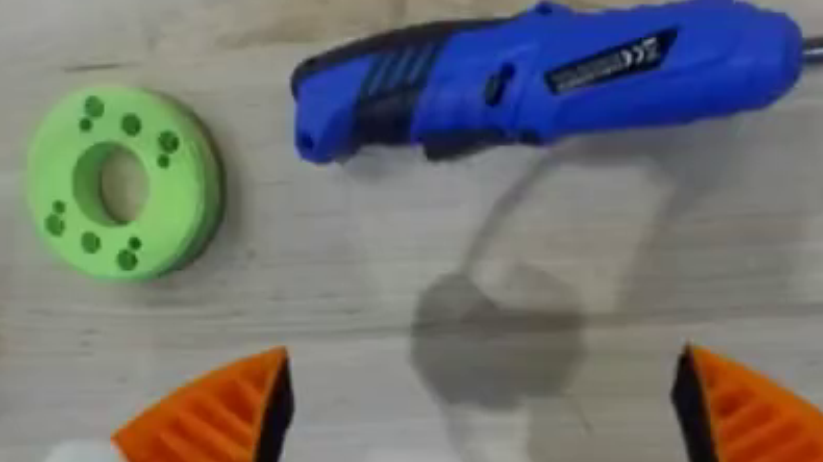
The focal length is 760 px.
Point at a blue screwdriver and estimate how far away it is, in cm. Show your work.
Pixel: (453, 86)
Edges: (297, 111), (800, 34)
Apparent size = √((800 − 297)² + (111 − 34)²) = 509 px
True size ≈ 19.6 cm
Distance from the camera = focal length × true size / apparent size = 760 × 19.6 / 509 = 29.3 cm
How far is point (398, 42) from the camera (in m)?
0.307
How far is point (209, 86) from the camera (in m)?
0.354
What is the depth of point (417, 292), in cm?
35.3
